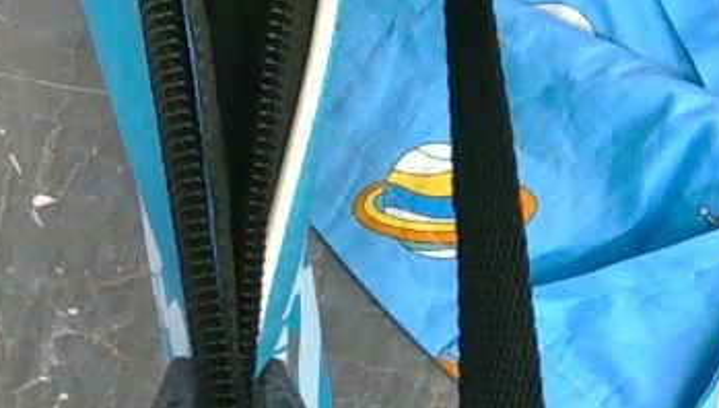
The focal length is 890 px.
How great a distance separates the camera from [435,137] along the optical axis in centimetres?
30.5

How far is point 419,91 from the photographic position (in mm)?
307

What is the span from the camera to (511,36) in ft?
0.960

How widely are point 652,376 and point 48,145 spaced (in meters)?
0.223

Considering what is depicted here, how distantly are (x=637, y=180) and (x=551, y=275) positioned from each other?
4.0 cm

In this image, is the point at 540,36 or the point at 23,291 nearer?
the point at 540,36

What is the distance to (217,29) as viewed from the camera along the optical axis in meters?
0.127

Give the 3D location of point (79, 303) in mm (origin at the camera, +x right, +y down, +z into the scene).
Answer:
(-103, 36, 315)

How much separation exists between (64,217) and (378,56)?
4.95 inches

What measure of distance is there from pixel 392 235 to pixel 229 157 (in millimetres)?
182

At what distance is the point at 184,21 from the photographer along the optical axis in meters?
0.119

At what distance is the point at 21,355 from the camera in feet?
1.031

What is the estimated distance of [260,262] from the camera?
0.125 metres

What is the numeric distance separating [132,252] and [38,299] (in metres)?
0.040

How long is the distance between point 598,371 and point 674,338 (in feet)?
0.084

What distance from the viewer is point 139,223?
1.037ft

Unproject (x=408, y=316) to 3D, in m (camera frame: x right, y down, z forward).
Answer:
(0.016, 0.038, 0.304)

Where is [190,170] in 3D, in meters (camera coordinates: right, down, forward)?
(-0.023, -0.005, 0.120)

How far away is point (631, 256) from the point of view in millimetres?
295
